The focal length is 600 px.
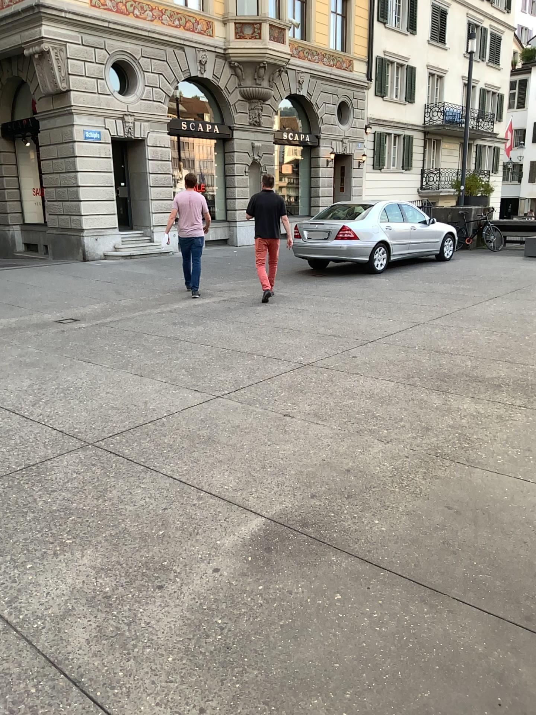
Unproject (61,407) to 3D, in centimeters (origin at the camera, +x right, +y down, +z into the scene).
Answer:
(-151, 38, 434)

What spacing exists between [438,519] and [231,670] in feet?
4.09

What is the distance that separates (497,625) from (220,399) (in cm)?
274

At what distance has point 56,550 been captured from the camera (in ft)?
8.40

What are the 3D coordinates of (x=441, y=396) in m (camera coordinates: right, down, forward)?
(1.27, 0.30, 4.39)

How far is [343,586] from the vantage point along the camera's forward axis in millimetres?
2279

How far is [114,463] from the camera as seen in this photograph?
11.1 ft

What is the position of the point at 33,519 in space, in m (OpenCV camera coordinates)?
(-1.11, 0.77, 2.81)

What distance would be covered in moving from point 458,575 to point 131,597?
49.6 inches

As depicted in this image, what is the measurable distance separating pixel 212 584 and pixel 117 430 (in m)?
1.81

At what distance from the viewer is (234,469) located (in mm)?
3303

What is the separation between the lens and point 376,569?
7.79 ft

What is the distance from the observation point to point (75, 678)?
1869mm

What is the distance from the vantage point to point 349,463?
10.9 feet

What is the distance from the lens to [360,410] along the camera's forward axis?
4168mm

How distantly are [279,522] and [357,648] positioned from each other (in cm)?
84

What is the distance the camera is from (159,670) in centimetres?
190

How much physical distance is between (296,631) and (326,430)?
1.86 m
